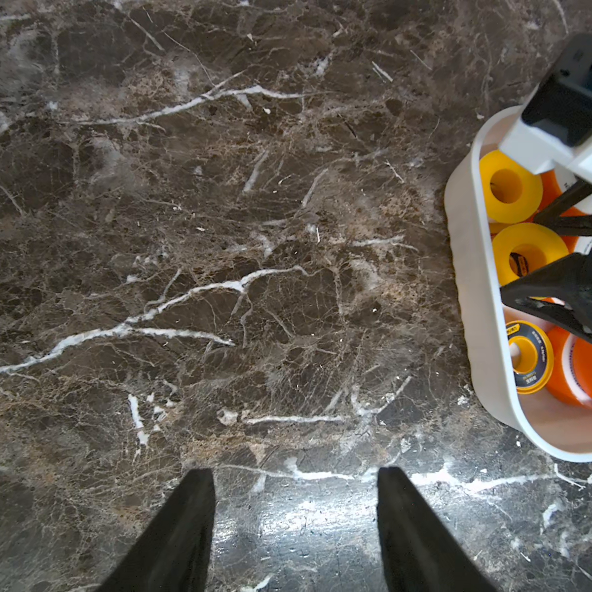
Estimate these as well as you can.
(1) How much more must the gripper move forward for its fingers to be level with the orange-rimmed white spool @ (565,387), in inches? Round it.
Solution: 6 inches
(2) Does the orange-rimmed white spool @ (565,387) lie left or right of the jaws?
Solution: right
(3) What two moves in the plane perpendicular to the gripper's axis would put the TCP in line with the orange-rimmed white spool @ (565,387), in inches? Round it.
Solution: 9 inches right, 4 inches down
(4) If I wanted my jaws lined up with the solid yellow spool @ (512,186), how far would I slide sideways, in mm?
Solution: 184 millimetres right
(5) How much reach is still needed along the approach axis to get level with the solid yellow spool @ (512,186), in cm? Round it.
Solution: 22 centimetres
